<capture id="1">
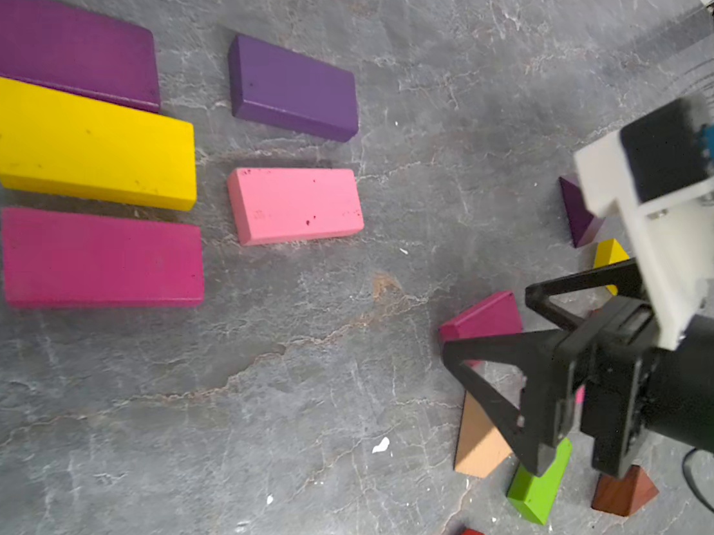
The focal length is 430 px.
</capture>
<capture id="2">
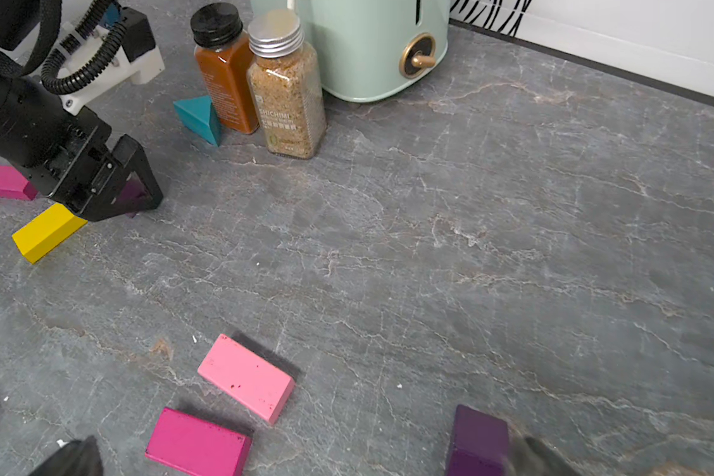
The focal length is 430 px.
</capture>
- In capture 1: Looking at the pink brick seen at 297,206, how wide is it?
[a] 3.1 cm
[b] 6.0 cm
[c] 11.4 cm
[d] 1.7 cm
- a
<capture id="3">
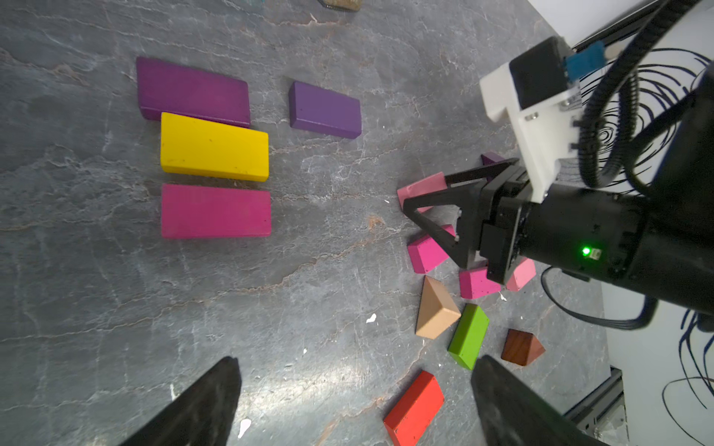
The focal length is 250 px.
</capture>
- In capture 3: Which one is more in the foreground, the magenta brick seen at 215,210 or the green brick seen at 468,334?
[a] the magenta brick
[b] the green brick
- a
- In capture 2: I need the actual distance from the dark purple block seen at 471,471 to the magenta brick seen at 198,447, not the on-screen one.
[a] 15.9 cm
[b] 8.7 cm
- a
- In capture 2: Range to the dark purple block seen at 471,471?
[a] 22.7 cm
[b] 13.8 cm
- a
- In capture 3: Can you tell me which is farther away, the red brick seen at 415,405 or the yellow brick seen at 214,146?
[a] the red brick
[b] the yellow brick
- a
